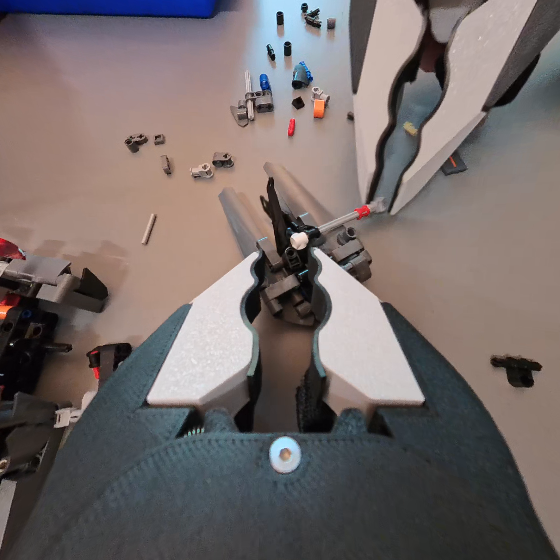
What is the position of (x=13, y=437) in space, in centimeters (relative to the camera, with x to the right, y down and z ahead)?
(-12.3, 7.2, 12.1)

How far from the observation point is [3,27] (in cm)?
27.8

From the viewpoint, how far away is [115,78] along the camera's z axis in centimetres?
24.1

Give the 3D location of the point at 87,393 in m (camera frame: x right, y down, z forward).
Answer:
(-0.104, 0.061, 0.140)

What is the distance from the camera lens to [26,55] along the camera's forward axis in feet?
0.852

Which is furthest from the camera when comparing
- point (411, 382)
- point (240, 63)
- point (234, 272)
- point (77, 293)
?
point (240, 63)

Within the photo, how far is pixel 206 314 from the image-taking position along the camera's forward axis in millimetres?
89

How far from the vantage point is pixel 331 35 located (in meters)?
0.245

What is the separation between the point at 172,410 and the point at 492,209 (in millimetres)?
223

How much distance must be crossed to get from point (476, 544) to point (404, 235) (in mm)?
161

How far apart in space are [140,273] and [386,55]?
19.2cm

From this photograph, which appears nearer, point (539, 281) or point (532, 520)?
point (532, 520)

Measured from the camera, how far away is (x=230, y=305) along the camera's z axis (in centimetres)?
9.3

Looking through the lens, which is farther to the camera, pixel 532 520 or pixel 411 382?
pixel 411 382

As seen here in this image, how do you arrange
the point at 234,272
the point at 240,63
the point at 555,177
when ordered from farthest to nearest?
1. the point at 240,63
2. the point at 555,177
3. the point at 234,272

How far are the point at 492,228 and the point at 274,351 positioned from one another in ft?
0.554

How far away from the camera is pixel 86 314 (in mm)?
168

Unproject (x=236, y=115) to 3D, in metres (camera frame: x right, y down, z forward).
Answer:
(-0.037, -0.139, 0.215)

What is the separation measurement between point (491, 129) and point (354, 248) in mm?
165

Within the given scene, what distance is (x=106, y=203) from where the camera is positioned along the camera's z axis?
7.70 inches

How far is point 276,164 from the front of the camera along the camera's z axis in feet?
0.652

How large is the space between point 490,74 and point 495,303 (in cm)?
12.2

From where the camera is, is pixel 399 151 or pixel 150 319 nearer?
pixel 150 319
